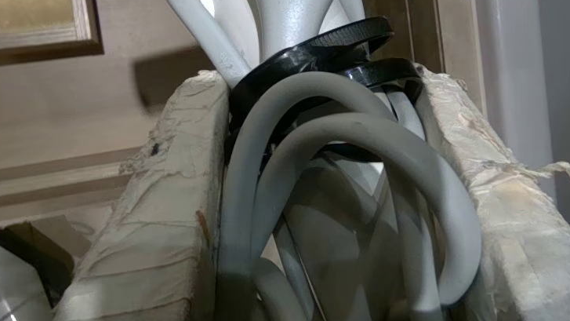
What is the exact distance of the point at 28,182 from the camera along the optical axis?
27.23 inches

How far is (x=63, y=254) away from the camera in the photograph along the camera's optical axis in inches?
35.11

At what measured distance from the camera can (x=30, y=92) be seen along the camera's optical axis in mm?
681

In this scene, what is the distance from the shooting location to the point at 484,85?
52.6 centimetres

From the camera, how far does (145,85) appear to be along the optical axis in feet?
2.391

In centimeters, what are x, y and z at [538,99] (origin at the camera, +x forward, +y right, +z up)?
(53.1, 27.4, 6.6)

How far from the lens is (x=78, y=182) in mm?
694

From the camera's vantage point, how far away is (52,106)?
0.693 m

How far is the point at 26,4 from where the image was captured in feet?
2.180

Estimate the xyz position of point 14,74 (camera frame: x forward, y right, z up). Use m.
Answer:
(0.672, -0.368, 0.117)

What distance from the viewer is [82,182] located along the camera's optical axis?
27.27 inches

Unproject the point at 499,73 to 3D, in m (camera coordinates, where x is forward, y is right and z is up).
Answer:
(0.513, 0.224, 0.090)

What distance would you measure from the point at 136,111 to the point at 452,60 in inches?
17.58
